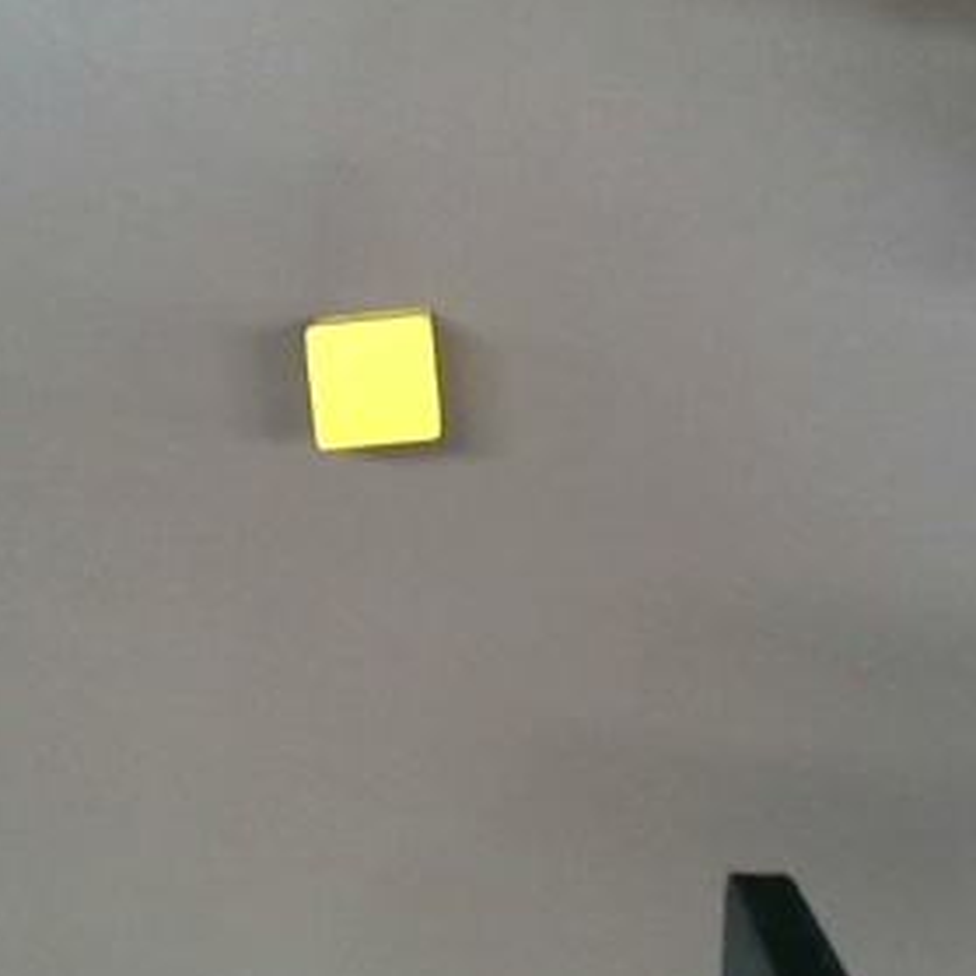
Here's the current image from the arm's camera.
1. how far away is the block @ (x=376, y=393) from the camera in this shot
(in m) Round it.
0.54 m
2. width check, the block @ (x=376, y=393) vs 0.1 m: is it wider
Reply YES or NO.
NO
